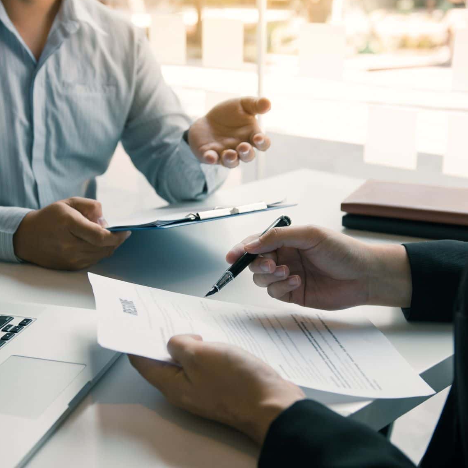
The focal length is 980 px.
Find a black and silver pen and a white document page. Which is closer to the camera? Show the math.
Black and silver pen: pixel (244, 260), depth ≈ 96.4 cm
White document page: pixel (261, 335), depth ≈ 85.6 cm
Compare the depths: 85.6 < 96.4
Closer: white document page
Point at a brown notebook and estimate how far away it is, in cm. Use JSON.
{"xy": [416, 203], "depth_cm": 116.1}
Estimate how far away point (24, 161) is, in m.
1.34
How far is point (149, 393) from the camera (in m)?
0.80
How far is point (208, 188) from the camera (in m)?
1.35
